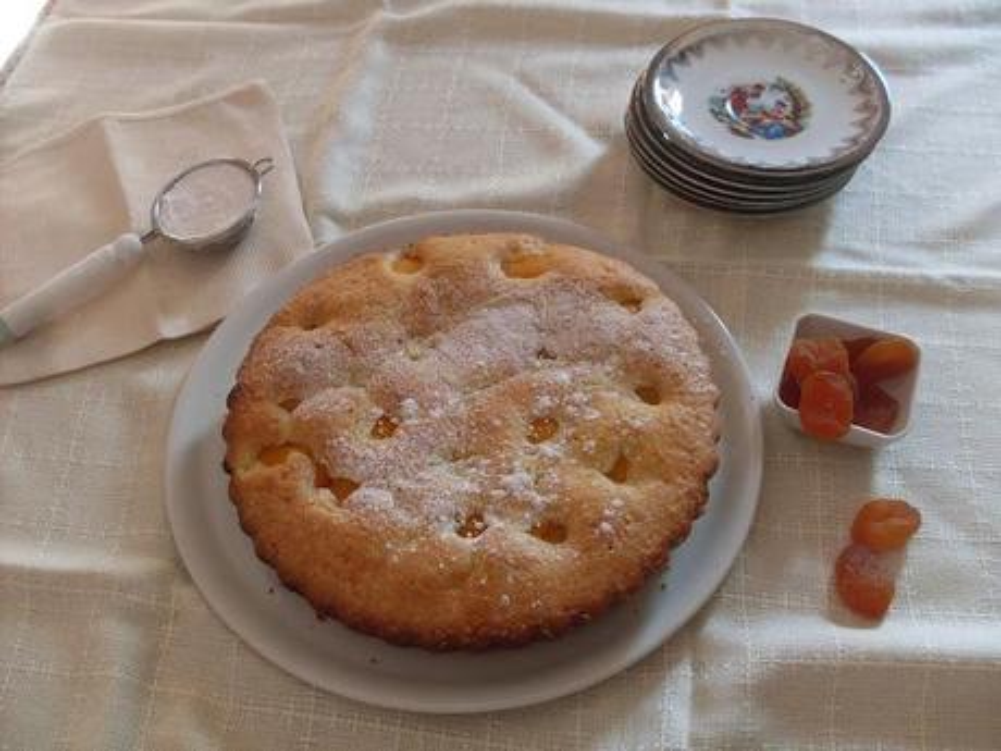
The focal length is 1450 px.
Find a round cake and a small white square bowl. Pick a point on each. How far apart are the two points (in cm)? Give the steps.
Round cake: at (473, 438), depth: about 73.6 cm
Small white square bowl: at (891, 386), depth: about 80.6 cm
Offset across the image: about 23.2 cm
Depth offset = 80.6 - 73.6 = 7.0 cm
Distance = sqrt(offset across the image^2 + depth offset^2) = sqrt(23.2^2 + 7.0^2) = 24.2 cm
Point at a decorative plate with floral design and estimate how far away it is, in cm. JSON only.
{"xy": [767, 96], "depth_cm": 94.4}
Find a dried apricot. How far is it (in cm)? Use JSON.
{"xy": [864, 582], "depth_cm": 74.5}
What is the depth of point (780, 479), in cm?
78.6
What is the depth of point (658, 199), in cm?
93.0
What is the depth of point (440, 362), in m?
0.767
